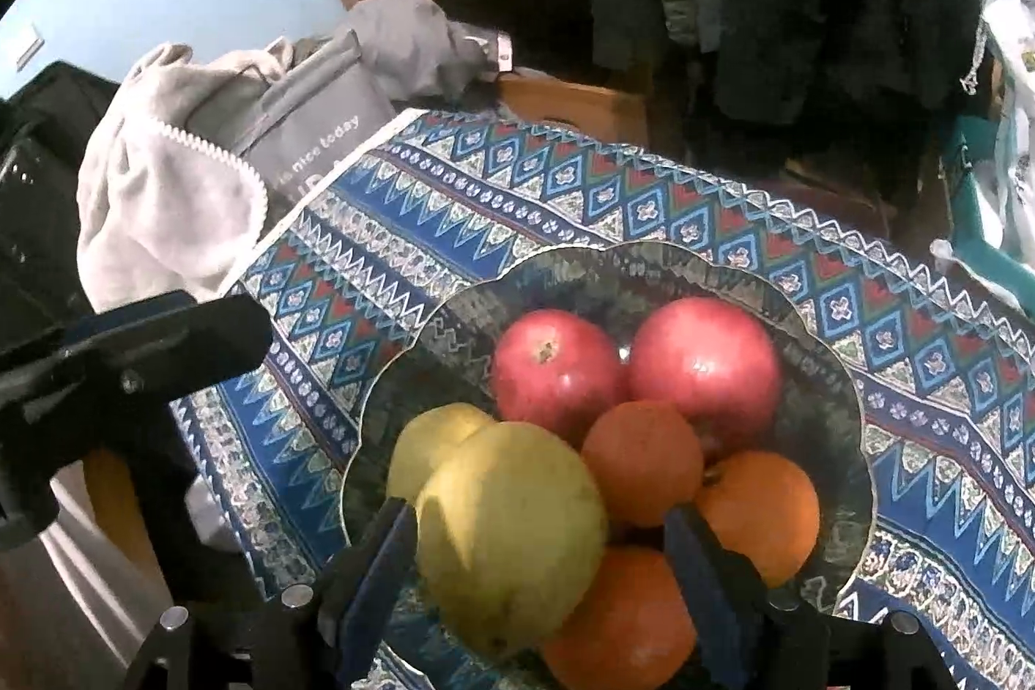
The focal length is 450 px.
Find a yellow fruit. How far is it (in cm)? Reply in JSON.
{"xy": [437, 431], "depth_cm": 19.9}
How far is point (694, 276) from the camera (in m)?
0.229
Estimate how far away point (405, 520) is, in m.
0.102
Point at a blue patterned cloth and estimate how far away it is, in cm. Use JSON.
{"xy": [372, 263], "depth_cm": 34.4}
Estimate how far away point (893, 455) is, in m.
0.177
